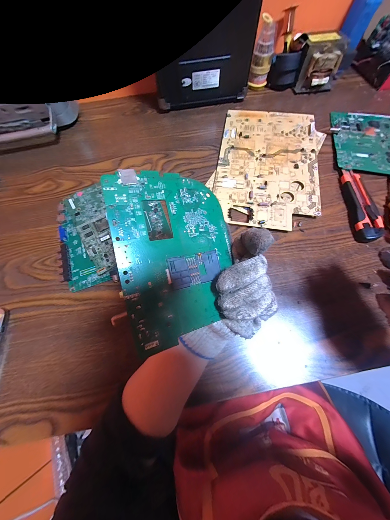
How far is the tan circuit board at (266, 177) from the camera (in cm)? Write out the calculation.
Opposite edges: (268, 111), (268, 229)
True size parallel to the image plane ≈ 24.1 cm
Apparent size = 229 - 111 = 118 px
Focal length ≈ 190 px
Distance = focal length × true size / apparent size = 190 × 24.1 / 118 = 38.8 cm
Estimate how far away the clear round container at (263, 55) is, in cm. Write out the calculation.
Opposite edges: (271, 16), (254, 89)
True size parallel to the image plane ≈ 17.3 cm
Apparent size = √((271 - 254)² + (89 - 16)²) = 75 px
Distance = focal length × true size / apparent size = 190 × 17.3 / 75 = 43.8 cm
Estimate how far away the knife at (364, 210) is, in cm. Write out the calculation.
Opposite edges: (350, 170), (372, 241)
True size parallel to the image plane ≈ 13.3 cm
Apparent size = √((372 - 350)² + (241 - 170)²) = 74 px
Distance = focal length × true size / apparent size = 190 × 13.3 / 74 = 34.1 cm
